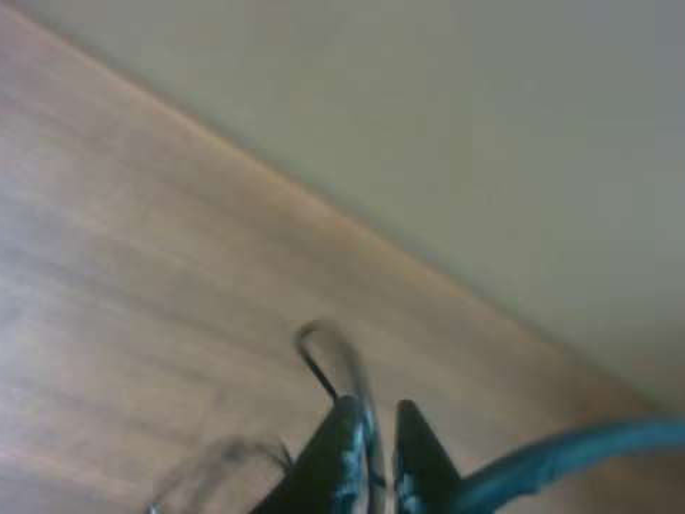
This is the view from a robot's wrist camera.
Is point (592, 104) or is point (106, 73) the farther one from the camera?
point (106, 73)
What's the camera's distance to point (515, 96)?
457 mm
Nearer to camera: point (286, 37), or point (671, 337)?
point (286, 37)
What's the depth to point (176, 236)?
476 mm
